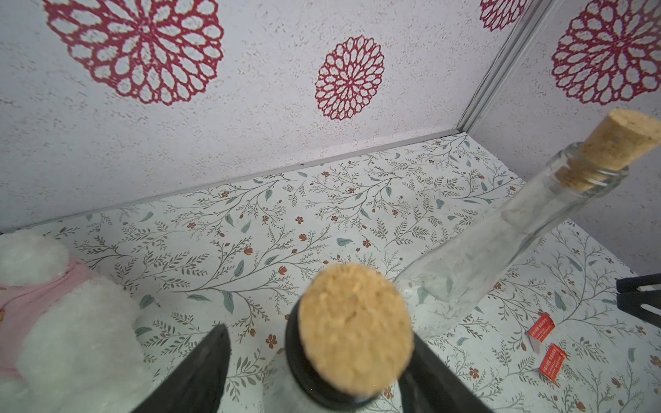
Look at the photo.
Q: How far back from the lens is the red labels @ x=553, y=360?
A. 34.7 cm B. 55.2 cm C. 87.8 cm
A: A. 34.7 cm
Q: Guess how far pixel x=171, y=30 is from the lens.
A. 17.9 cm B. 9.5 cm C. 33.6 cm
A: C. 33.6 cm
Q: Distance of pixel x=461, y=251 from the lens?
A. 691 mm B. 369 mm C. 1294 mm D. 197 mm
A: D. 197 mm
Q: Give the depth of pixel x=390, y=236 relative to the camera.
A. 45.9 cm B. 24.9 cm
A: A. 45.9 cm
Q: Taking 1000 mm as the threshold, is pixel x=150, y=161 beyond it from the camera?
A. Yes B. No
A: B. No
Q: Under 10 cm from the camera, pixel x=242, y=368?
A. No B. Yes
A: A. No
